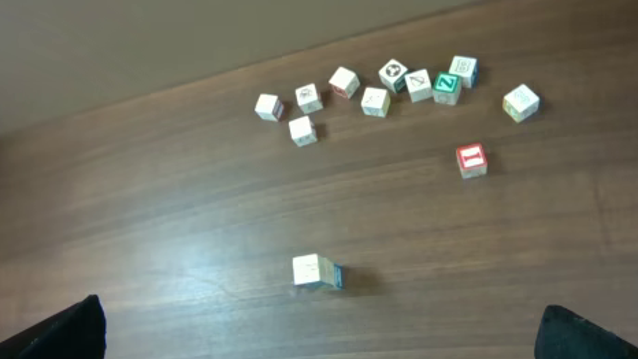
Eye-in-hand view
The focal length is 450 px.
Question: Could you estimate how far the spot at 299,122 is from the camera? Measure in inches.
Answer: 25.4 inches

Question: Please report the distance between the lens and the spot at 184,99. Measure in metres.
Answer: 0.776 metres

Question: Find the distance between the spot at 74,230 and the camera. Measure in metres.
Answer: 0.745 metres

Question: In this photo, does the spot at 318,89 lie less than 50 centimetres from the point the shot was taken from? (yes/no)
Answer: no

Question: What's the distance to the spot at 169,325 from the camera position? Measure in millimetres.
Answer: 623 millimetres

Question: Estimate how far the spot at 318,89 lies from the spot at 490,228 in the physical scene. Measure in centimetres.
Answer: 32.5 centimetres

